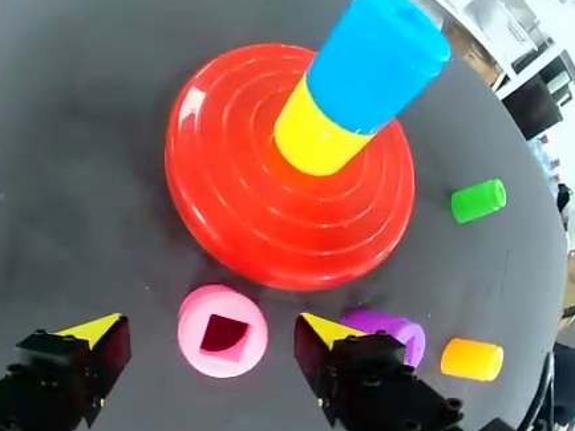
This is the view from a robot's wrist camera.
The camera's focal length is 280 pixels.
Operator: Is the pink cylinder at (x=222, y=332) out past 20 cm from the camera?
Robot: no
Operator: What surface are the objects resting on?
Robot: They are resting on a dark grey tabletop with a curved edge.
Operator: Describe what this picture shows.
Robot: A gripper's two fingers are on either side of a pink cylinder, near a round red base holding a yellow and blue stack, with purple, orange and green pieces lying around.
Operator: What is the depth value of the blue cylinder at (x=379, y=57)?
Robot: Roughly 7.9 cm from the viewpoint.
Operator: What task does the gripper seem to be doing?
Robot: It seems to be picking up toy cylinders to stack them on the red base.
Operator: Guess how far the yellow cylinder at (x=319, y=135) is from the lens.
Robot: The camera is 12.6 cm from the yellow cylinder at (x=319, y=135).
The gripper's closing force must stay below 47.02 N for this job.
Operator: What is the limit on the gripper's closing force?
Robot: The closing force must stay below 47.02 N.
